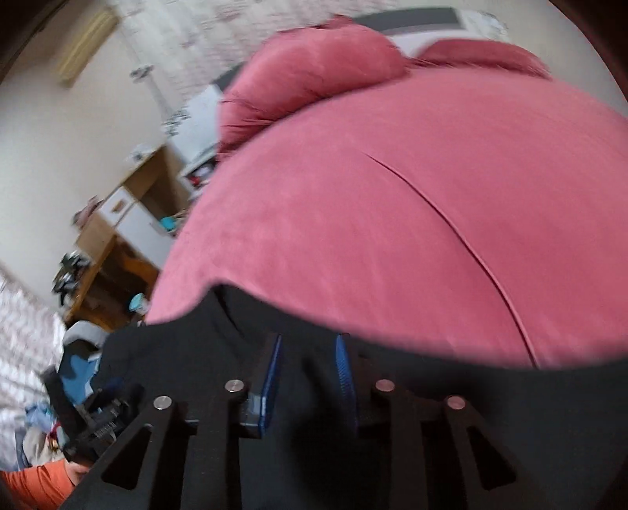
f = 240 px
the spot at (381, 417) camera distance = 6.7cm.
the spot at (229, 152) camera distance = 86.6cm.
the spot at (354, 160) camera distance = 35.5cm.
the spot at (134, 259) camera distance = 113.8cm.
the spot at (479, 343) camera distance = 13.0cm.
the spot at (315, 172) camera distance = 38.5cm.
